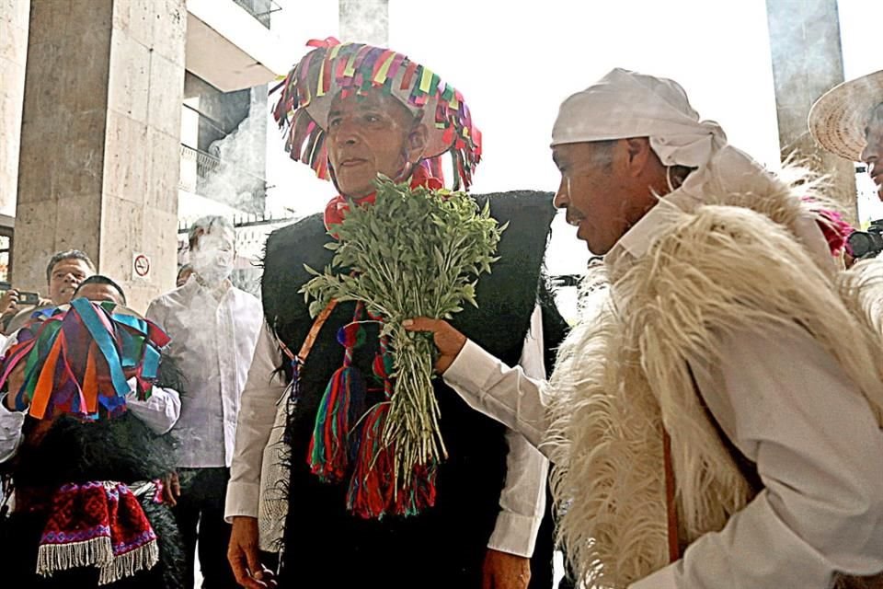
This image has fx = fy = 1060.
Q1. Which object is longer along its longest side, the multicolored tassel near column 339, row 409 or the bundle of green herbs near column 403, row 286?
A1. bundle of green herbs

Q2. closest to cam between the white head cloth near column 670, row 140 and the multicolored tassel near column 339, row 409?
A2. white head cloth

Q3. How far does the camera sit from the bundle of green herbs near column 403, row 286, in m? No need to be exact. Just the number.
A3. 1.8

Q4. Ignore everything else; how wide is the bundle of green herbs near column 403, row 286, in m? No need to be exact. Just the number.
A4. 0.3

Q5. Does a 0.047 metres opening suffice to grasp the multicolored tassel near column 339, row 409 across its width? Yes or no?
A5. no

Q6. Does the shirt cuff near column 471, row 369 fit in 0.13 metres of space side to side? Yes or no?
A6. yes

